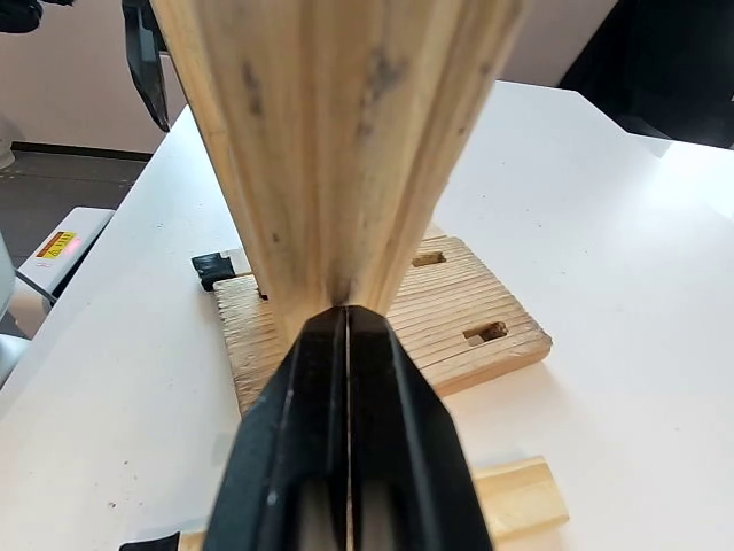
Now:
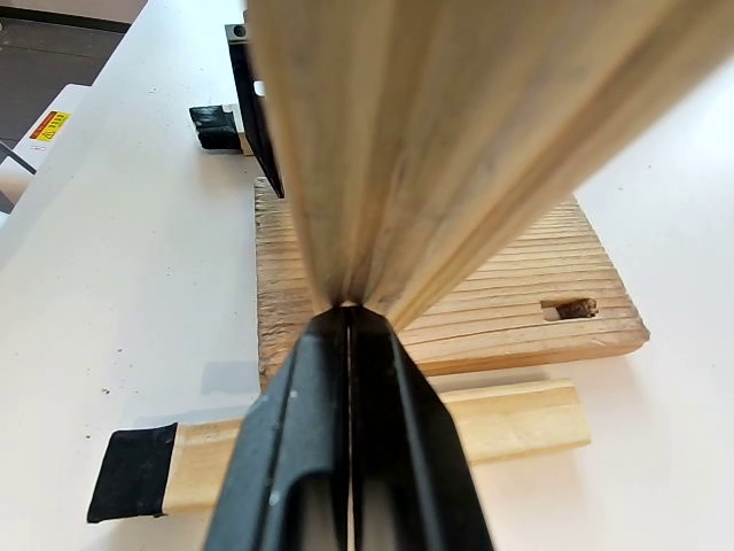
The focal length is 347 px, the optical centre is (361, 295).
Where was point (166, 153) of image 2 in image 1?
[173, 277]
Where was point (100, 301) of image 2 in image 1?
[109, 417]
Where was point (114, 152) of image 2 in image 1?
[126, 279]
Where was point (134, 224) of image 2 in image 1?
[143, 342]
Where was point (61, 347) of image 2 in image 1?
[71, 464]
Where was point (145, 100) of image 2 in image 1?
[155, 234]
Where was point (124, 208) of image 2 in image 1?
[134, 328]
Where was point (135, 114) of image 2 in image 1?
[146, 246]
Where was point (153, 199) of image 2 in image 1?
[160, 318]
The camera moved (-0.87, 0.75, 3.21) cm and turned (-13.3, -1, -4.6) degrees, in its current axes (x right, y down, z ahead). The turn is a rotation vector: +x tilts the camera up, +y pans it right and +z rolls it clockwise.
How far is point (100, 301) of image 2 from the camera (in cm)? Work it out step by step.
In image 1: (109, 417)
Lens distortion: small
Corrected for the turn = (109, 417) rotated by (13.3, 1, 4.6) degrees = (124, 312)
Disparity in x = 124 - 100 = 24 px
Pixels from centre = 124 - 361 = -237 px
Depth = (focal length * move right - pixels from centre * move ahead) / disparity = (347 * (-0.87) - (-237) * 3.21) / 24 = (-301.89 - (-760.77)) / 24 = 458.88 / 24 = 19.1 cm
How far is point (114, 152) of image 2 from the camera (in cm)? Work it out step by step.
In image 1: (126, 279)
Lens distortion: small
Corrected for the turn = (126, 279) rotated by (13.3, 1, 4.6) degrees = (130, 177)
Disparity in y = 177 - 152 = 25 px
Pixels from centre = 177 - 295 = -118 px
Depth = (focal length * move down - pixels from centre * move ahead) / disparity = (347 * 0.75 - (-118) * 3.21) / 25 = (260.25 - (-378.78)) / 25 = 639.03 / 25 = 25.6 cm
